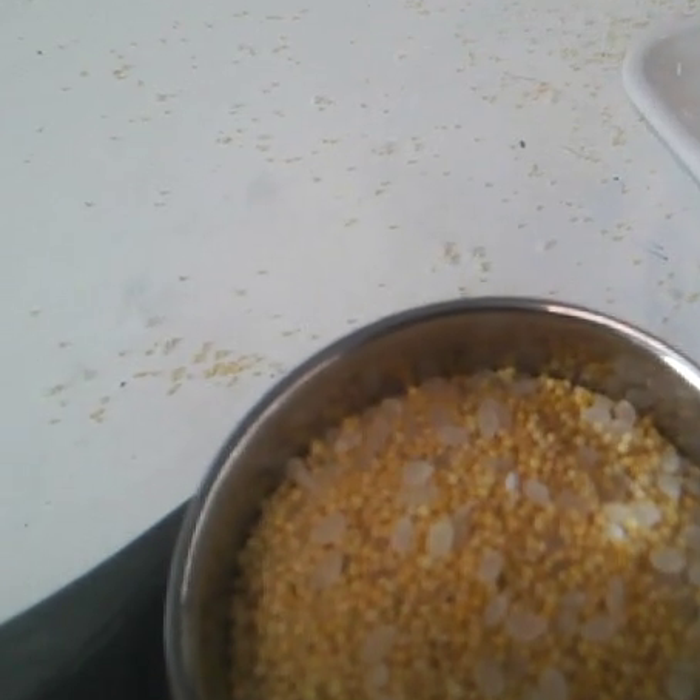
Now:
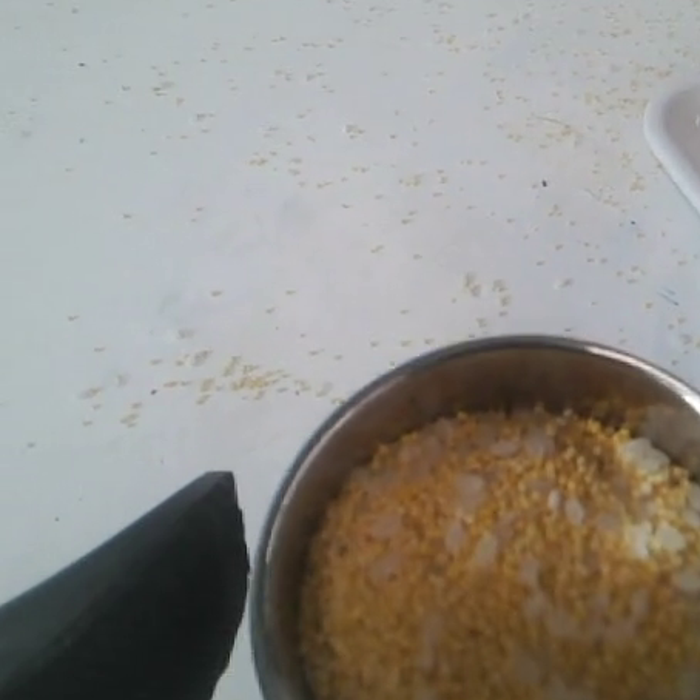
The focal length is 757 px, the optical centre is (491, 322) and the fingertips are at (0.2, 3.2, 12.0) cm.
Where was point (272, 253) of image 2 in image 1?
[241, 234]
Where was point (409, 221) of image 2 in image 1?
[383, 191]
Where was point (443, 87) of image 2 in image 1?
[413, 51]
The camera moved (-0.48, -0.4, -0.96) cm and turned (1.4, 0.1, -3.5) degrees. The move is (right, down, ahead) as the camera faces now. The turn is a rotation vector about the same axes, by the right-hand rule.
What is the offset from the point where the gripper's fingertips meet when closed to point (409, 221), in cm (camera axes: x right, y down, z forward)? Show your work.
Same point in image 1: (383, 191)
Lens distortion: small
Without the rotation = (383, 191) rotated by (-1.4, -0.1, 3.5) degrees = (390, 204)
Parallax in x = 390 - 409 = -19 px
Pixels from centre = 390 - 491 = -101 px
Depth = (focal length * move right - pixels from centre * move ahead) / parallax = (757 * (-0.48) - (-101) * (-0.96)) / (-19) = (-363.36 - 96.96) / (-19) = -460.32 / (-19) = 24.2 cm
Right of the camera = (x - centre x) * depth / focal length = (409 - 491) * 24.2 / 757 = -2.6 cm
Down from the camera = (y - centre y) * depth / focal length = (221 - 322) * 24.2 / 757 = -3.2 cm
Offset = (right, down, depth) - fingertips = (-2.6, -3.2, 24.2) - (0.2, 3.2, 12.0) = (-2.8, -6.4, 12.2) cm
Would the fingertips close on that exact spot? no
